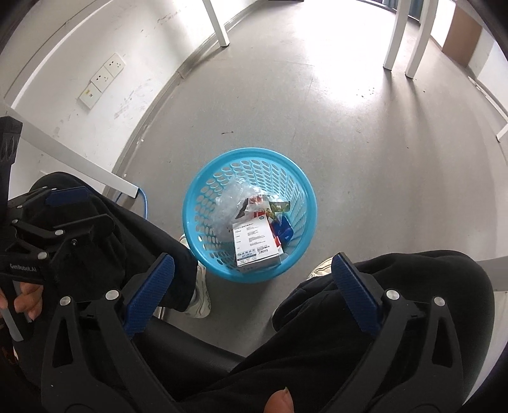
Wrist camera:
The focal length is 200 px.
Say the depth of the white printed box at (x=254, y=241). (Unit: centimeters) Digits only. 34.4
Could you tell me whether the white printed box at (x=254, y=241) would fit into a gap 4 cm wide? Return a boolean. false
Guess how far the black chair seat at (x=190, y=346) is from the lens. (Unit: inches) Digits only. 7.1
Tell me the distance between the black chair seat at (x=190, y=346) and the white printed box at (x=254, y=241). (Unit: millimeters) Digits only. 210
